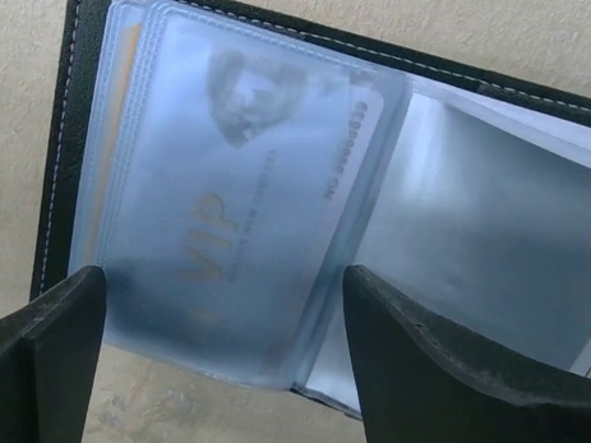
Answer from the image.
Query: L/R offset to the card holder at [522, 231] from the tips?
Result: right: 7.0 cm
